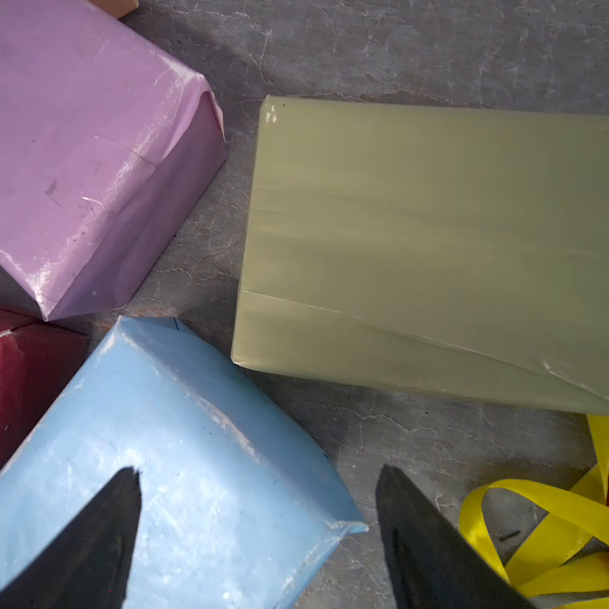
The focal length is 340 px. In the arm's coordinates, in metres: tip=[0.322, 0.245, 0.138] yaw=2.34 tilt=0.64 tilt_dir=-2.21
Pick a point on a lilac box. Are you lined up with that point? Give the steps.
Lilac box: at (61, 142)
Spot straight below the gripper: (273, 440)
Error right in the picture ≈ -0.105 m
Error up in the picture ≈ 0.133 m
Picture right, in the arm's axes = (cos(yaw), sin(yaw)) = (cos(2.34), sin(2.34)) = (-0.696, 0.718)
Picture up, in the arm's axes = (-sin(yaw), cos(yaw)) = (-0.718, -0.696)
Move = error right · picture right + error up · picture up = -0.105 · (-0.696, 0.718) + 0.133 · (-0.718, -0.696) = (-0.022, -0.168) m
New position = tip + move = (0.322, 0.245) + (-0.022, -0.168) = (0.300, 0.077) m
Length of the move = √((-0.022)² + (-0.168)²) = 0.169 m
Lined up (within 0.02 m)? 0.169 ≥ 0.02, so no
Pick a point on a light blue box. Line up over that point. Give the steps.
Light blue box: at (250, 512)
Spot straight below the gripper: (273, 440)
Error right in the picture ≈ -0.008 m
Error up in the picture ≈ -0.024 m
Picture right, in the arm's axes = (cos(yaw), sin(yaw)) = (cos(2.34), sin(2.34)) = (-0.696, 0.718)
Picture up, in the arm's axes = (-sin(yaw), cos(yaw)) = (-0.718, -0.696)
Move = error right · picture right + error up · picture up = -0.008 · (-0.696, 0.718) + (-0.024) · (-0.718, -0.696) = (0.023, 0.011) m
New position = tip + move = (0.322, 0.245) + (0.023, 0.011) = (0.345, 0.256) m
Length of the move = √(0.023² + 0.011²) = 0.025 m
Lined up already (within 0.02 m)? 0.025 ≥ 0.02, so no
